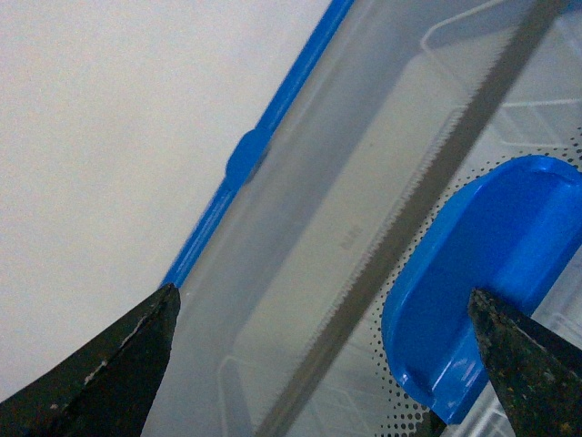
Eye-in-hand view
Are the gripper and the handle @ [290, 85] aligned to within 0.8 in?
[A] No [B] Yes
[B] Yes

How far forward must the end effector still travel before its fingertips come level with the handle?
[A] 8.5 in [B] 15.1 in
[B] 15.1 in

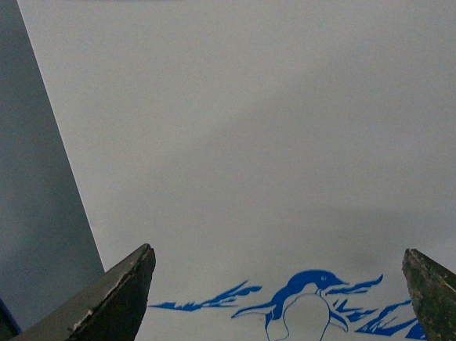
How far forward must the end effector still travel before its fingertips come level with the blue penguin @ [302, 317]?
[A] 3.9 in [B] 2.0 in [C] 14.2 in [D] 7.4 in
[A] 3.9 in

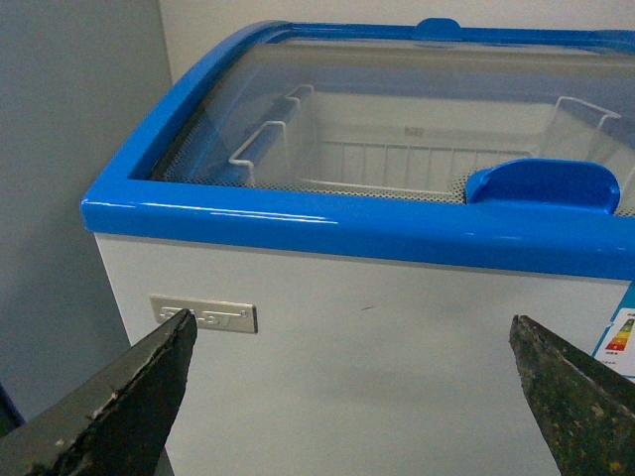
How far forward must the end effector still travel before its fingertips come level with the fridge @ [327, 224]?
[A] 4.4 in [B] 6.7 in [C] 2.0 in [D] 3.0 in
[A] 4.4 in

